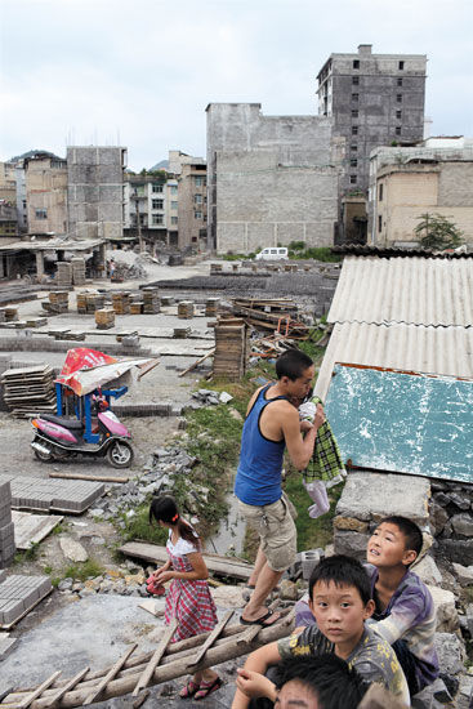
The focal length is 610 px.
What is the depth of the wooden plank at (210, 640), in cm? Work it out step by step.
Edges: (233, 610), (193, 664)
Real size ≈ 41.9 cm
Size in the image = √((233 − 193)² + (664 − 610)²) = 67 px
Distance = focal length × real size / size in the image = 610 × 41.9 / 67 = 381.5 cm
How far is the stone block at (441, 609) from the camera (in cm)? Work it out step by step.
Edges: (440, 587), (449, 632)
Real size ≈ 35.7 cm
Size in the image = √((449 − 440)² + (632 − 587)²) = 46 px
Distance = focal length × real size / size in the image = 610 × 35.7 / 46 = 473.4 cm
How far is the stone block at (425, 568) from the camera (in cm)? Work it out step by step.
Edges: (417, 561), (441, 584)
Real size ≈ 30.5 cm
Size in the image = √((441 − 417)² + (584 − 561)²) = 33 px
Distance = focal length × real size / size in the image = 610 × 30.5 / 33 = 563.8 cm
